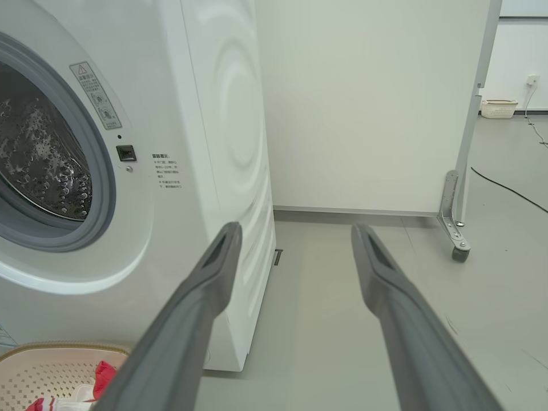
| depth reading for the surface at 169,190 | 35.1 cm. |
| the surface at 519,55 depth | 224.4 cm. |
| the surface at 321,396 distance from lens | 50.1 cm. |
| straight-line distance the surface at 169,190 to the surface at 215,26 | 22.5 cm. |
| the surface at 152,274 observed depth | 42.3 cm. |
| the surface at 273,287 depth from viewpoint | 75.7 cm. |
